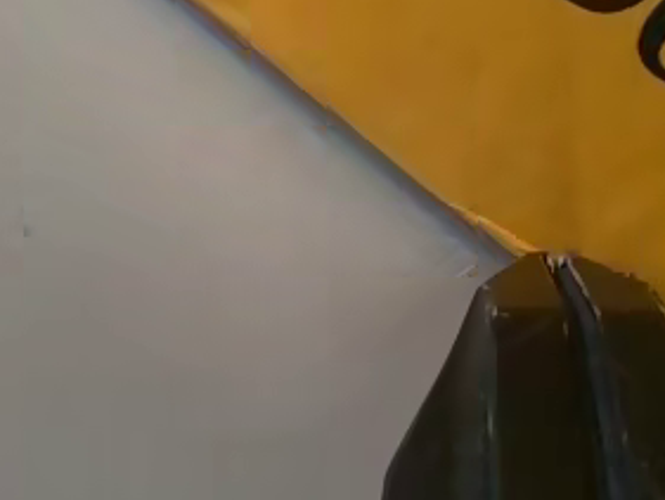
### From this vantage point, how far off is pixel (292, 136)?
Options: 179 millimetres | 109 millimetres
109 millimetres

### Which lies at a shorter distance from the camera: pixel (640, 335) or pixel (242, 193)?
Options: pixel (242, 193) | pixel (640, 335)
pixel (640, 335)

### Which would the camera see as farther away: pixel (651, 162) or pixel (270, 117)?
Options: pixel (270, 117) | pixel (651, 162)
pixel (270, 117)

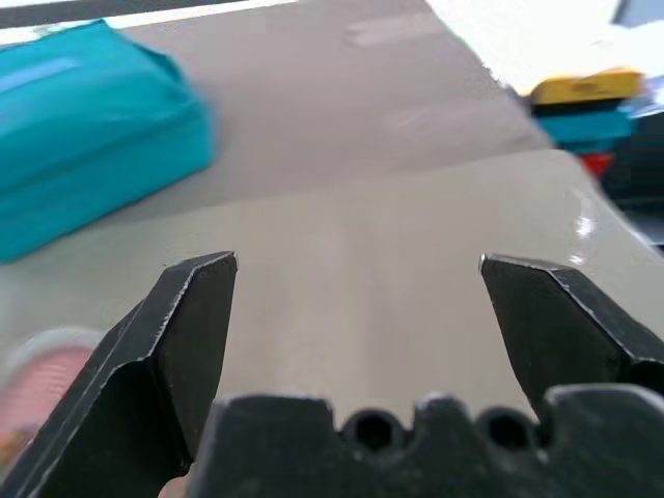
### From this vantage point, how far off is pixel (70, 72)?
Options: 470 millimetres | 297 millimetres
297 millimetres

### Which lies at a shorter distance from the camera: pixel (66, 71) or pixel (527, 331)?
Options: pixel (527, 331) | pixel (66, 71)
pixel (527, 331)

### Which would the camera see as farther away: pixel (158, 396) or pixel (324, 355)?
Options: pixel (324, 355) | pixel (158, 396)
pixel (324, 355)

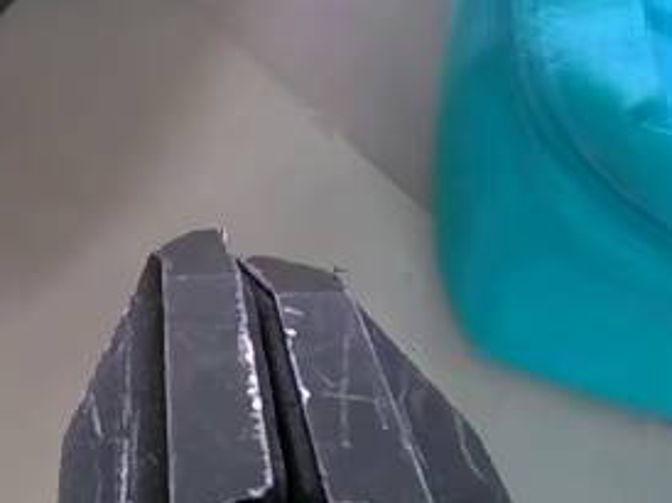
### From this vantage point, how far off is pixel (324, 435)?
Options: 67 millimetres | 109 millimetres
67 millimetres

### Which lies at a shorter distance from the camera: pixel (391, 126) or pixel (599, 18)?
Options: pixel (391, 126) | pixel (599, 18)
pixel (599, 18)

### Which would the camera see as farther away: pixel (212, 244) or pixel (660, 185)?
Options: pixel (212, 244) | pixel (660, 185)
pixel (660, 185)

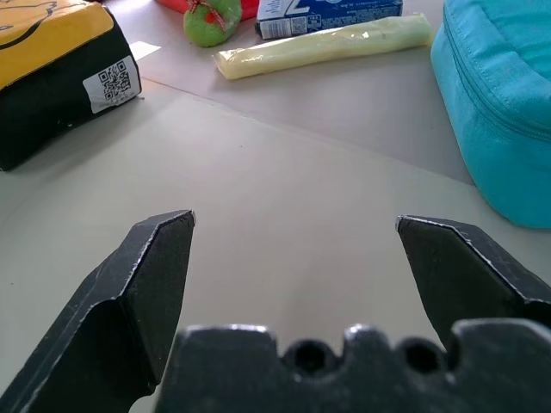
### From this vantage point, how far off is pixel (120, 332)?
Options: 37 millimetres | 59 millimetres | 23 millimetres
59 millimetres

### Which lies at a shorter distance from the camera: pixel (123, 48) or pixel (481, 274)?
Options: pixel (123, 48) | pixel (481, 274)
pixel (481, 274)

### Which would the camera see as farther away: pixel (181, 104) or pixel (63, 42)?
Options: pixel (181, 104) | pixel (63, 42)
pixel (181, 104)

